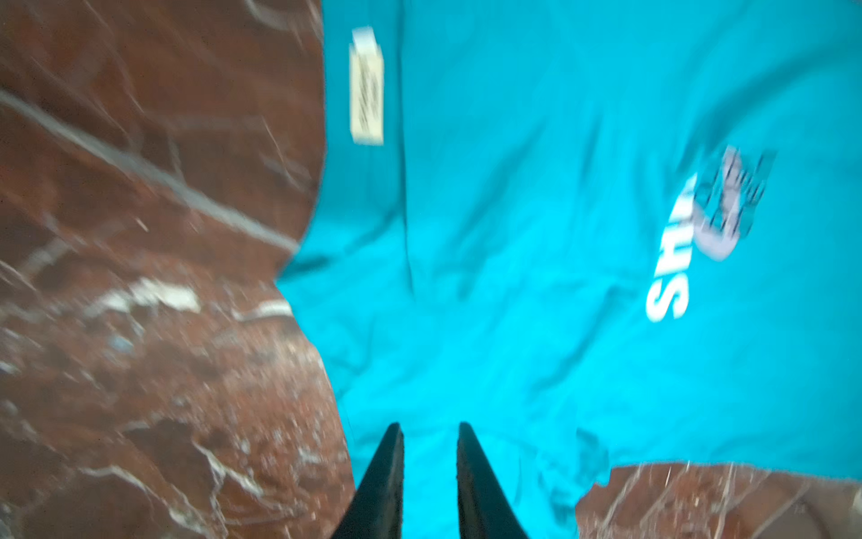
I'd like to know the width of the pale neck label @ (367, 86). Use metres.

0.017 metres.

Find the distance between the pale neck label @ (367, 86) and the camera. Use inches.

6.2 inches.

